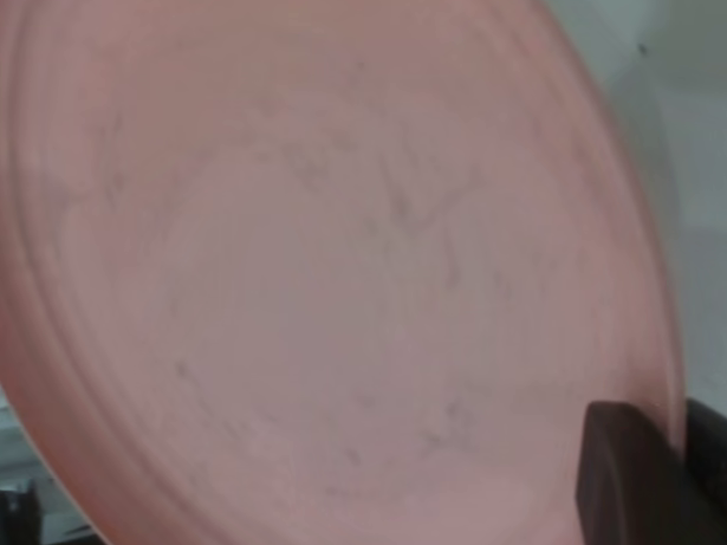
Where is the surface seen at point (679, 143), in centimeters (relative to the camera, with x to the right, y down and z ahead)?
(7.9, -3.2, 18.3)

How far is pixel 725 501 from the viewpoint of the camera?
0.356 feet

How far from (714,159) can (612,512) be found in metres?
0.113

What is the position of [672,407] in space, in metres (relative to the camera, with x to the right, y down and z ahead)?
(0.051, 0.022, 0.120)

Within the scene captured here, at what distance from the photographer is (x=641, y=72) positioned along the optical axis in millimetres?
191

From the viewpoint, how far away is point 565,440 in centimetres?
14.1

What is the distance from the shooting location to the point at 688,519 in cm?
9.1

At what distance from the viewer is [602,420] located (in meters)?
0.115

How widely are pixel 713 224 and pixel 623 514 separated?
10.9 cm

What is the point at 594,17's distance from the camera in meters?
0.202

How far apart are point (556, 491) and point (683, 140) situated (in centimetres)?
9.5

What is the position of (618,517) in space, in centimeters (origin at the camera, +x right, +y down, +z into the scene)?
(3.2, 3.1, 9.2)

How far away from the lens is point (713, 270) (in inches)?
6.98

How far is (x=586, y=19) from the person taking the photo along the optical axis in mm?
204

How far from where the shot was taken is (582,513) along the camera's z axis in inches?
4.57
